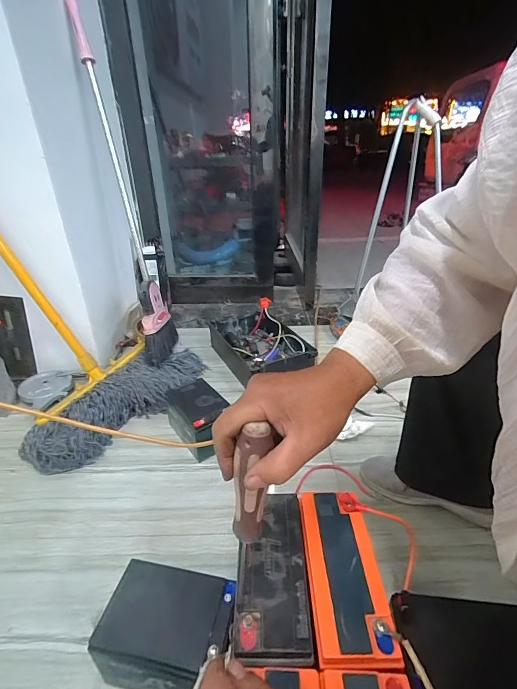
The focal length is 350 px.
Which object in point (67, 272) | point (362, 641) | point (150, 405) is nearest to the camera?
point (362, 641)

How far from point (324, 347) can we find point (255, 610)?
88.7 cm

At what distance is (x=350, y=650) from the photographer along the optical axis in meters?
0.33

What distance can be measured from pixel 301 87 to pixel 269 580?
2.08 m

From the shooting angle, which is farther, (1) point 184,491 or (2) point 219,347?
(2) point 219,347

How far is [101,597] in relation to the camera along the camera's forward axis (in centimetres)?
53.0

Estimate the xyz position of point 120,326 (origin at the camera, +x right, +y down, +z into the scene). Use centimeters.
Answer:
(-47.8, -6.1, 121.6)

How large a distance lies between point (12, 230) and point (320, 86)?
1.00m

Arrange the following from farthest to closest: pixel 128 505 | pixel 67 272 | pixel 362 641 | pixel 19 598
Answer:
1. pixel 67 272
2. pixel 128 505
3. pixel 19 598
4. pixel 362 641

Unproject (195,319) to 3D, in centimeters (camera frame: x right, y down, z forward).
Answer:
(-24.9, -10.1, 140.0)

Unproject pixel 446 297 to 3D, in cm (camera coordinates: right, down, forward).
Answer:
(16.9, -4.2, 31.5)

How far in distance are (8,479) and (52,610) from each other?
0.32 metres

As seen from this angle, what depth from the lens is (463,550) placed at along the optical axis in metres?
0.58

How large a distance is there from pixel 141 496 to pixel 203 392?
245mm

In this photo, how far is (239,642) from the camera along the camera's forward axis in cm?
33.4

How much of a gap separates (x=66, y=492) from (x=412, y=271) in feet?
2.42

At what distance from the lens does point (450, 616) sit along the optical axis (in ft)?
1.36

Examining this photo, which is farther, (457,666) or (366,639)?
(457,666)

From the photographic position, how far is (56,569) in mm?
570

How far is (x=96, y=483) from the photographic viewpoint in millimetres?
719

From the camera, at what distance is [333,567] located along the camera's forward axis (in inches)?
15.55

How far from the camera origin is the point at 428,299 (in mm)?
316

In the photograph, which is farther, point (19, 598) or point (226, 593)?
point (19, 598)
